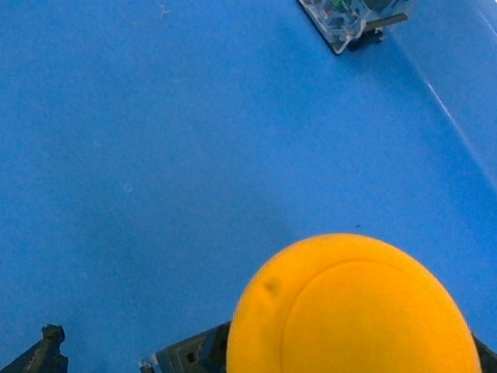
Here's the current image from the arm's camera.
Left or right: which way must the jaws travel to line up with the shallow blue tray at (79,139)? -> left
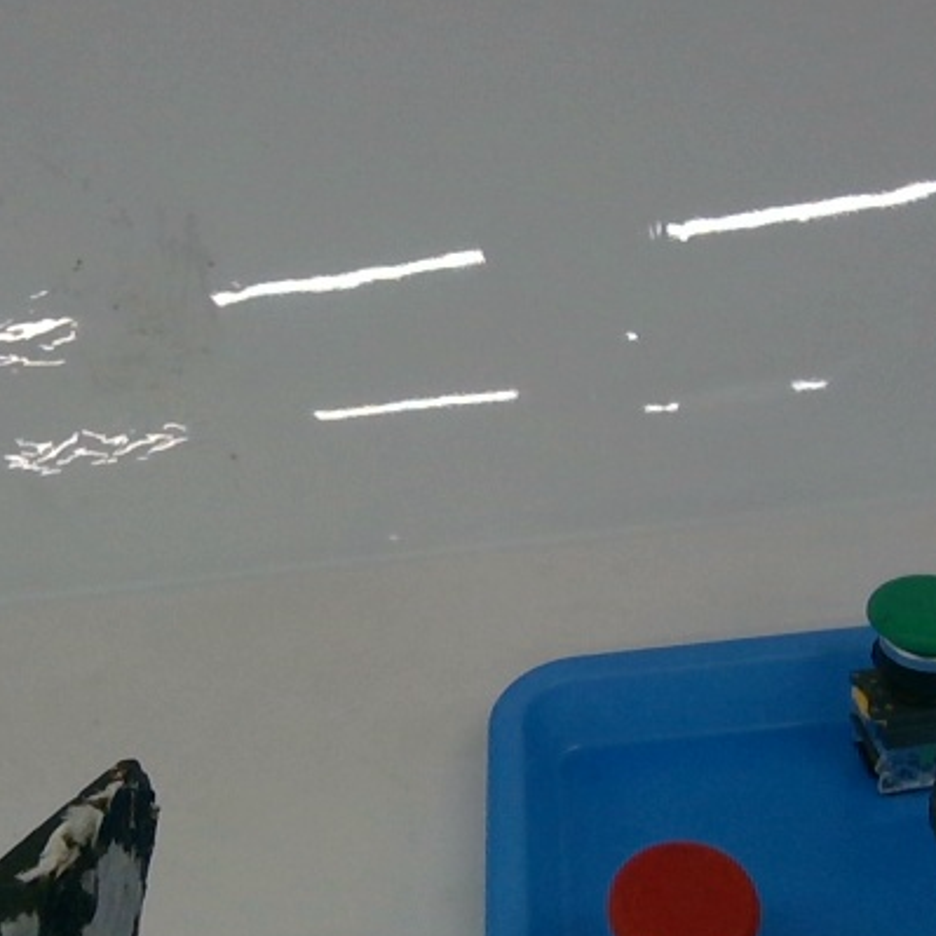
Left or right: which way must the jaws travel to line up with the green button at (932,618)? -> right
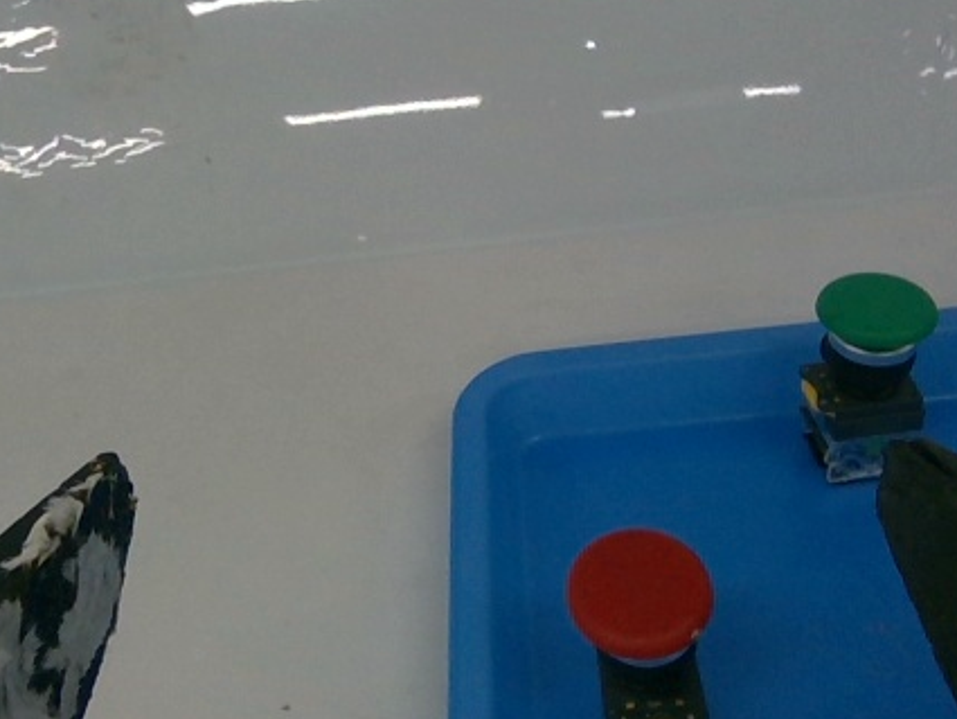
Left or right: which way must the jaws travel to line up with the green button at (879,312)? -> right
